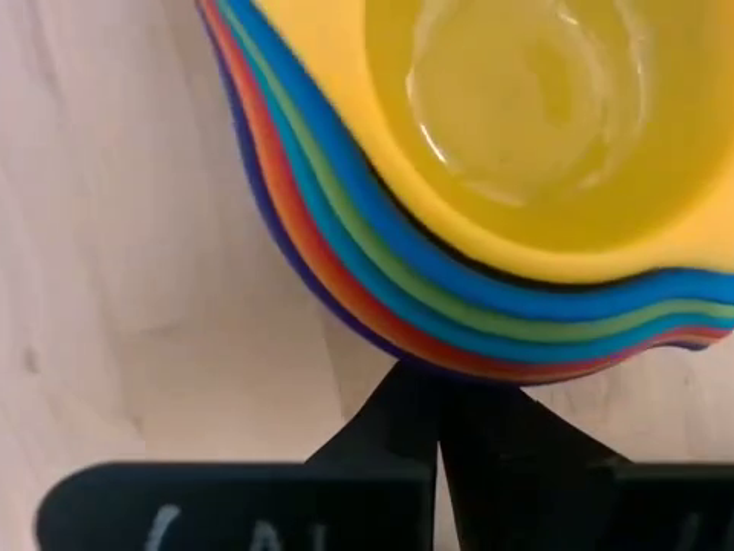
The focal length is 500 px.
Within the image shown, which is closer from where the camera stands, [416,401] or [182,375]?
[416,401]

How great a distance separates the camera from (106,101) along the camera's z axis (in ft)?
0.349

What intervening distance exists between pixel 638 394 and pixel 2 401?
14.7 cm

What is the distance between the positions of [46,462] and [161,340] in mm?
35

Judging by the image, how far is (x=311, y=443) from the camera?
4.30 inches

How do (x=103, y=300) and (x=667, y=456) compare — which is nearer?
(x=103, y=300)

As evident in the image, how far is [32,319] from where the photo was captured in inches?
4.15

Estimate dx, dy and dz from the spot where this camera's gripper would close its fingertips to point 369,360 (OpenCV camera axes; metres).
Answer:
(-0.015, -0.001, 0.003)

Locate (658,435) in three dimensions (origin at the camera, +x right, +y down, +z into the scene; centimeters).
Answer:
(7.8, 4.3, 12.7)

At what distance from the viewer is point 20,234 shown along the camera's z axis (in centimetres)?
10.5

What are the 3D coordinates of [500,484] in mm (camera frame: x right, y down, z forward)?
(17, 27, 63)

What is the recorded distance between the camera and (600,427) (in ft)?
0.406

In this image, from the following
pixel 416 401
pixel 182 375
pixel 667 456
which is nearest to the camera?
pixel 416 401

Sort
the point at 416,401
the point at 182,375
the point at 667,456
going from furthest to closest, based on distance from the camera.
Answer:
the point at 667,456 → the point at 182,375 → the point at 416,401

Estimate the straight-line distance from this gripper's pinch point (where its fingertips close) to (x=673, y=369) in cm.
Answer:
6.8

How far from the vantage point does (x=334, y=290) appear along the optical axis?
65 mm

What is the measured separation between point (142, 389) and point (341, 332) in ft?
0.139

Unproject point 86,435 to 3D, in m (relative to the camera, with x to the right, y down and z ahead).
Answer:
(-0.057, 0.033, 0.104)

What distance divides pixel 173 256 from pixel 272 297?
0.076ft

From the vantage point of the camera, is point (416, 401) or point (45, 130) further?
point (45, 130)

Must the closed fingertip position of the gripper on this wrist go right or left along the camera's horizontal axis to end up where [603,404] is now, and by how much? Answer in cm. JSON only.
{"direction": "right", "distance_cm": 4.5}

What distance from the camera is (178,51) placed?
0.354 feet

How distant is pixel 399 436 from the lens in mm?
63

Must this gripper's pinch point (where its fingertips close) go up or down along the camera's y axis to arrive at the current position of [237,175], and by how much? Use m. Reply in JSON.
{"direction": "up", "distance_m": 0.042}

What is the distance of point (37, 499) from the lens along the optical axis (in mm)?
106
